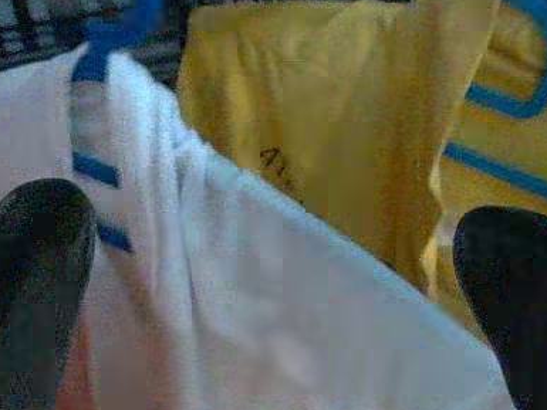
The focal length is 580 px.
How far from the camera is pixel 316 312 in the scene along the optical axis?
0.242m

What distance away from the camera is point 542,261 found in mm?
83

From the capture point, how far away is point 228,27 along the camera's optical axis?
41.3cm

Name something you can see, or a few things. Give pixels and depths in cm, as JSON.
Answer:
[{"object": "white shirt", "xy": [252, 346], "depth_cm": 25.9}]

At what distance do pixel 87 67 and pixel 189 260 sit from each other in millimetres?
90

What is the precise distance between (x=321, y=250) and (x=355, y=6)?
198 mm

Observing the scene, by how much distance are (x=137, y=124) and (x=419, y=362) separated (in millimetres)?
146

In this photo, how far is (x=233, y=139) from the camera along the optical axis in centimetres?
42.7

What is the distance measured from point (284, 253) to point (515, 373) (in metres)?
0.150

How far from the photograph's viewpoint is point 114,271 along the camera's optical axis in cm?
26.6

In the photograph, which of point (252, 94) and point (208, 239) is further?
point (252, 94)

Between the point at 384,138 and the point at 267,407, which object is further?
the point at 384,138

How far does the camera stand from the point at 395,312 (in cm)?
22.9

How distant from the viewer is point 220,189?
0.752ft

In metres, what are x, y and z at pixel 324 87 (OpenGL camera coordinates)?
(0.033, 0.077, -0.380)

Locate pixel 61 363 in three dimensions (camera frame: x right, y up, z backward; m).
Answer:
(-0.032, -0.024, -0.086)

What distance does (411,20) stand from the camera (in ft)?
1.102
